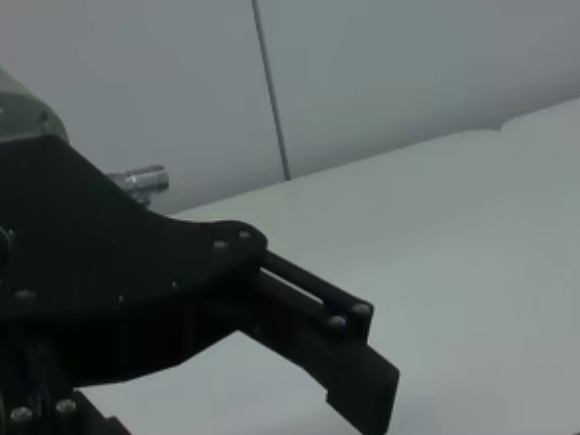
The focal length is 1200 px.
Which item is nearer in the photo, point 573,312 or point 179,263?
point 179,263

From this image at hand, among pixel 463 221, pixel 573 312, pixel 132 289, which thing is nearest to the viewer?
pixel 132 289

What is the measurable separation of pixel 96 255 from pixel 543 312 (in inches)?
12.62

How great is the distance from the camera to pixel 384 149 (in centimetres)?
93.7

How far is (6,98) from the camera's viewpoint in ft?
1.358

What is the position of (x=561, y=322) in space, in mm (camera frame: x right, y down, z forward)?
(132, 51, 594)

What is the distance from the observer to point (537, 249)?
68.6cm

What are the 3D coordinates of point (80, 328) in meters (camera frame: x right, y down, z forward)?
(-0.057, 0.030, 0.326)

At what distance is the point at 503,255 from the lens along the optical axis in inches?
27.11

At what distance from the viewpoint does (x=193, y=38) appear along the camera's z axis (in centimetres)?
86.0

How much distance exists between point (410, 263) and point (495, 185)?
0.415ft

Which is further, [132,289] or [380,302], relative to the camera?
[380,302]

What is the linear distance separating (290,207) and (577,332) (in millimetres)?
296

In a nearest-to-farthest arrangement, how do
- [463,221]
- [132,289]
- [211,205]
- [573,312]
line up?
[132,289]
[573,312]
[463,221]
[211,205]

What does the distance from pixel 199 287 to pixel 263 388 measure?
25.7 cm

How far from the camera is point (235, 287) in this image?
0.362 metres

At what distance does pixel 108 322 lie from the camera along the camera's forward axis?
0.328m

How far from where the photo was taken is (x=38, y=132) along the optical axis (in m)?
0.420

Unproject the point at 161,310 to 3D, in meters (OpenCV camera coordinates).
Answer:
(-0.036, 0.026, 0.336)

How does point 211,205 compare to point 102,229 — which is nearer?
point 102,229

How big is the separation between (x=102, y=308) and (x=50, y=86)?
1.773 ft

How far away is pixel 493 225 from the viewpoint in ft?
2.411

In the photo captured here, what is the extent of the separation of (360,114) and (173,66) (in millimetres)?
153
